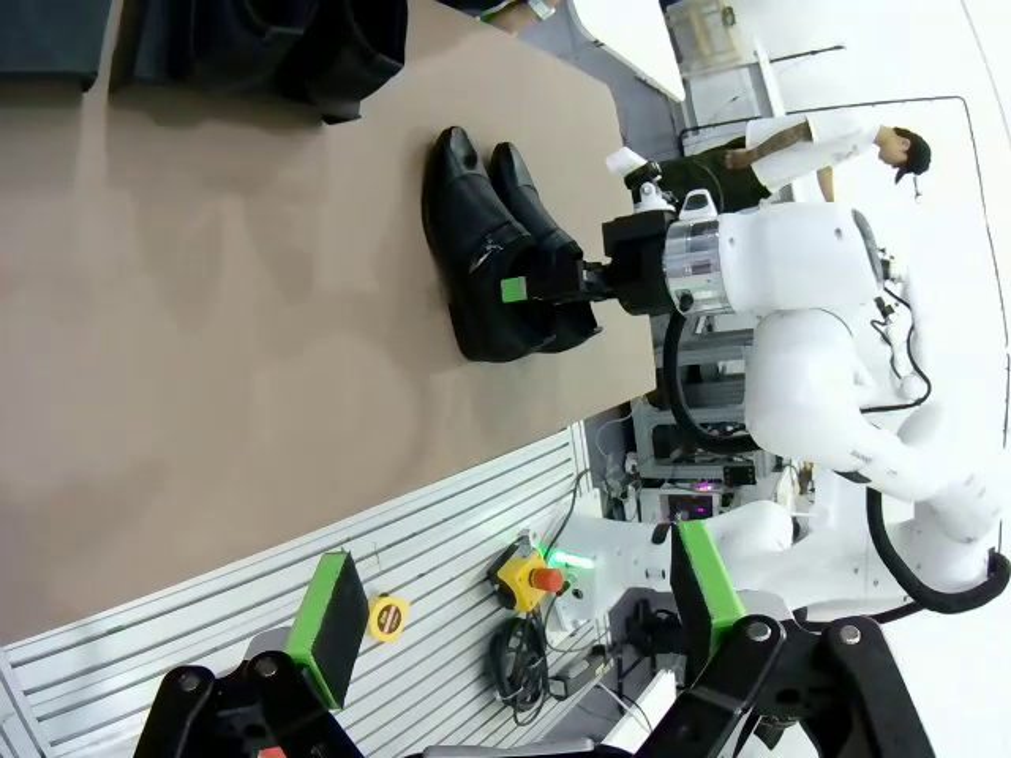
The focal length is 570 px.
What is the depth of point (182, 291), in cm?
39.2
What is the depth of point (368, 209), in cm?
54.4
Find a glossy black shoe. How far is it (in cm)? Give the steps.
Location: (479, 245)
Edges: (435, 257), (525, 231)
Apparent size = sqrt((525 - 435)**2 + (257 - 231)**2) = 94 px
Physical size ~ 10.2 cm
Depth = focal length * physical size / apparent size = 570 * 10.2 / 94 = 61.9 cm
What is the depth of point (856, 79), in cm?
298.7
